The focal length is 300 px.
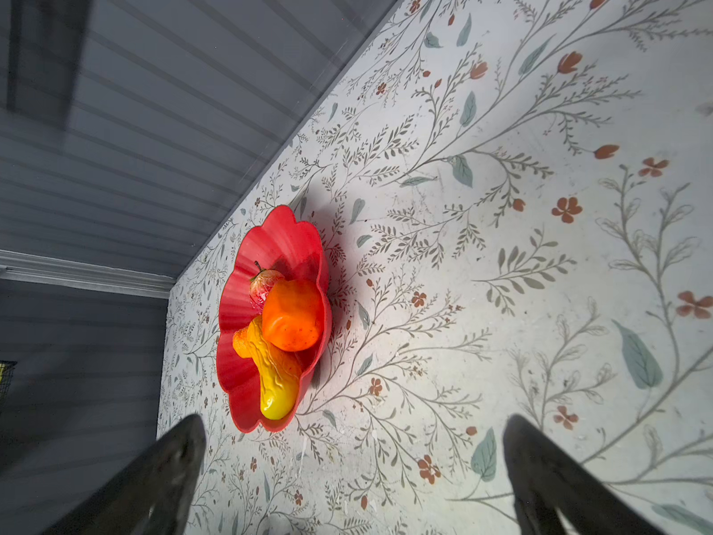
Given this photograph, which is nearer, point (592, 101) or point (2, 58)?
point (592, 101)

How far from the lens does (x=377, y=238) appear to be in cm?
32.3

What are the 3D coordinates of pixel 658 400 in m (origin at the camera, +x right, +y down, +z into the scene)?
(0.158, 0.065, 0.159)

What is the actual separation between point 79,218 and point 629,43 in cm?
87.4

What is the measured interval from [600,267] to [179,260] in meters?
0.907

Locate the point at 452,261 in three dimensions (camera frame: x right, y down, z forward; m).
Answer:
(0.082, -0.005, 0.255)

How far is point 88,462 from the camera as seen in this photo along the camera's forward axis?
2.147 ft

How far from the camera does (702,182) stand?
160 mm

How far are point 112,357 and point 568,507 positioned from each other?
3.168 feet

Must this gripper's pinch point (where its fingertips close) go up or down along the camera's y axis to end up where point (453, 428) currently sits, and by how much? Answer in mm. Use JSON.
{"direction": "down", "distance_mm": 66}

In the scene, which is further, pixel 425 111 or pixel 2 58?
pixel 2 58

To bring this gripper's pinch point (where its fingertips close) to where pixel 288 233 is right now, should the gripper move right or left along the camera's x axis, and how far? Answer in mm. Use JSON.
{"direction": "left", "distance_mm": 89}

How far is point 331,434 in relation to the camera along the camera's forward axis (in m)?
0.319

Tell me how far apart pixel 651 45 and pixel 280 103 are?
456mm

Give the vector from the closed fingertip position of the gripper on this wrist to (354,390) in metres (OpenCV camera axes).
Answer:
(0.000, 0.068, 0.212)

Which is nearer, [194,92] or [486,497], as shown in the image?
[486,497]

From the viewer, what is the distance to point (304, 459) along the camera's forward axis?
0.341 meters

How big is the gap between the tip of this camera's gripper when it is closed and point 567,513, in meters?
0.056

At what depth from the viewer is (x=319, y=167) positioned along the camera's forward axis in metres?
0.425

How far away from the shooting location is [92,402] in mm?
696

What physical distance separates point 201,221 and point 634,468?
780 mm

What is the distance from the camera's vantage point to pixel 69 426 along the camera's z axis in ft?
2.154

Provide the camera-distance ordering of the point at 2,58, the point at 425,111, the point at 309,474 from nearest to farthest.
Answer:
1. the point at 425,111
2. the point at 309,474
3. the point at 2,58

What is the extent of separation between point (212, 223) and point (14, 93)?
14.26 inches

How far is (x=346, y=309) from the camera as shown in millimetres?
338

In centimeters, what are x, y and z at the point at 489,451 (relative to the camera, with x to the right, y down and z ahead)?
(9.2, 12.0, 21.1)

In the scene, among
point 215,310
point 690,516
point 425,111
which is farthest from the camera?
point 215,310
